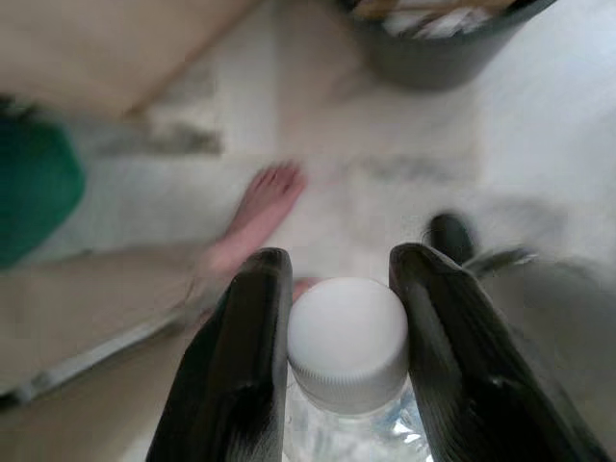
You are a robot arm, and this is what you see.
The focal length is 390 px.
What's the z-distance of the spot at (189,305) from the camera, in inches? No need to be exact.
approximately 22 in

Between the spot at (196,137) and the white cap located at (346,343), which is further from where the shot was taken?
the spot at (196,137)

From this vantage point, how far off is the spot at (284,216), in inches? No need to be exact.
approximately 25 in

